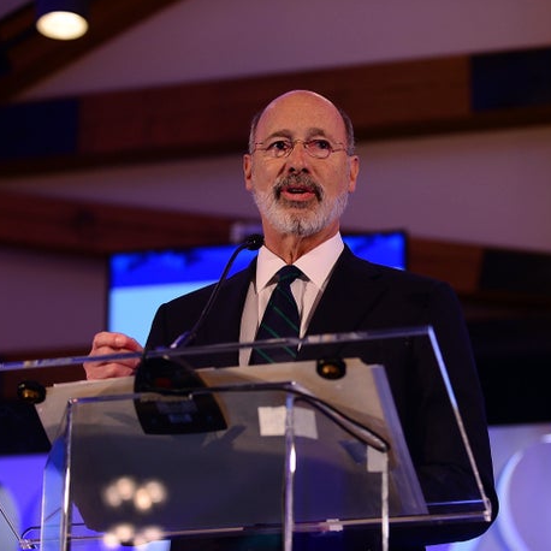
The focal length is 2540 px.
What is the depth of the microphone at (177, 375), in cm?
360.0
